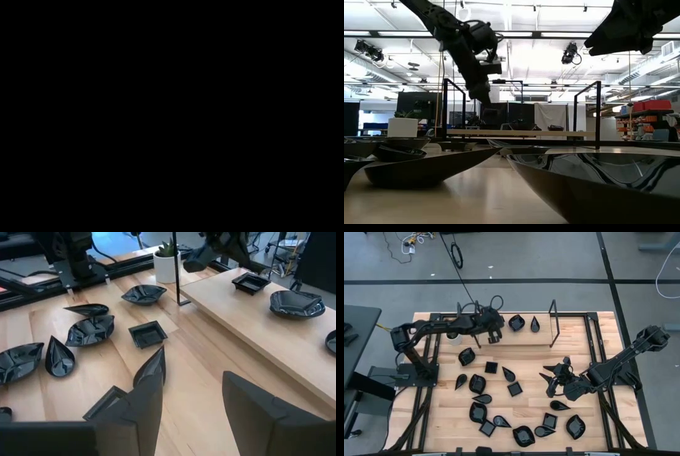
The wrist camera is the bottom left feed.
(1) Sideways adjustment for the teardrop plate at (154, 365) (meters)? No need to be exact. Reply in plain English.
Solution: For the fingers to line up with the teardrop plate at (154, 365), the hand should shift 0.04 m to the left.
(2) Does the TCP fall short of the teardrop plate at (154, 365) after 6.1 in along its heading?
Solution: Yes
